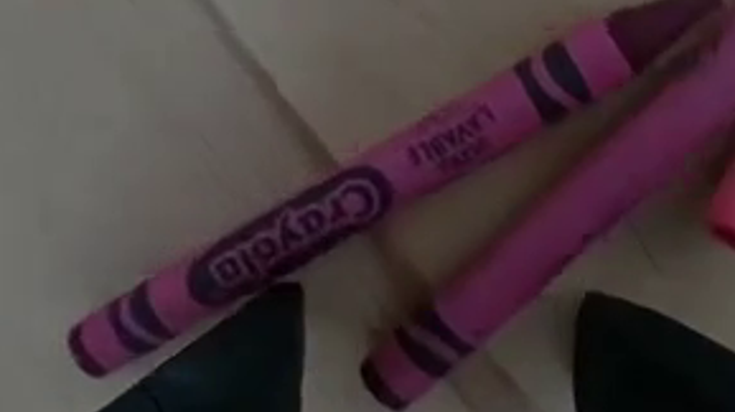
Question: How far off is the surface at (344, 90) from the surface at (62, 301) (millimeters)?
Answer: 48 millimeters.

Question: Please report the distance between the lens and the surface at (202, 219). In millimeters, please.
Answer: 107 millimeters.

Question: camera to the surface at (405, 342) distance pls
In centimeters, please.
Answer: 10 centimeters.

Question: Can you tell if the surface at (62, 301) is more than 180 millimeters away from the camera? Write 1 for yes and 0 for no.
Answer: 0

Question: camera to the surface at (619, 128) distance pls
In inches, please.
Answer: 4 inches.

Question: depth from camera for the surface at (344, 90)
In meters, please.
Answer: 0.10 meters.

